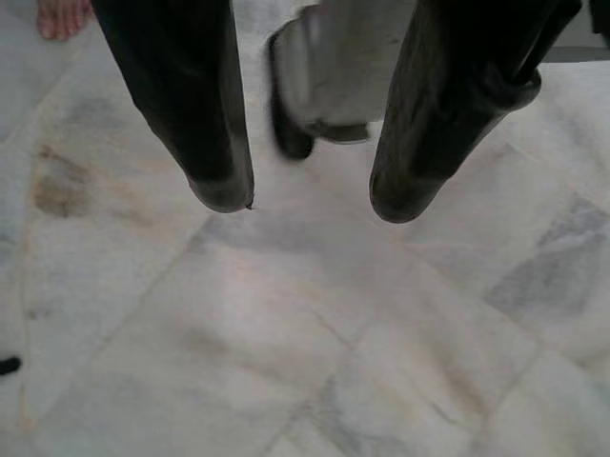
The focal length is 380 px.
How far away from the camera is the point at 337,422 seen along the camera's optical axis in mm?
658

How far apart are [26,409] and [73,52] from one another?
1.904ft

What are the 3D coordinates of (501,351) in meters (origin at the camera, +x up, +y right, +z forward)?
(-0.209, 0.346, 0.671)

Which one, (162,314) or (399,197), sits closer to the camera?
(399,197)

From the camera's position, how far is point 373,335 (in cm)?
64.9

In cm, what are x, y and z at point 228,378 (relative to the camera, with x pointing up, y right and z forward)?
(-24.2, -12.8, 63.7)

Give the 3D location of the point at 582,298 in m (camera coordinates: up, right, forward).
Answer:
(-0.115, 0.491, 0.674)

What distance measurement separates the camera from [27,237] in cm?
60.9

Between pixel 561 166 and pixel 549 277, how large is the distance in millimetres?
195

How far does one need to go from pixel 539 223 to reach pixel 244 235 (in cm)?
50.8

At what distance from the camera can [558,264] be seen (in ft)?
2.189

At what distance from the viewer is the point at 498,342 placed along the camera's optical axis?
26.34 inches

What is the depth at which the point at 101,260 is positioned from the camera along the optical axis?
61.5 centimetres

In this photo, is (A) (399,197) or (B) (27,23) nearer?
(A) (399,197)

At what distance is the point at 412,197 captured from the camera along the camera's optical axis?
0.088 meters

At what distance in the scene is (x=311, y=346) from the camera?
0.641m

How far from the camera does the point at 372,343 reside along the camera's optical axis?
2.132ft

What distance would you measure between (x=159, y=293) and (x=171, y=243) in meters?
0.084

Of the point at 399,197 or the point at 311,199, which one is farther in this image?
the point at 311,199

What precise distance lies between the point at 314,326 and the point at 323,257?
0.116 meters

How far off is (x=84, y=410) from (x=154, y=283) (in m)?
0.245
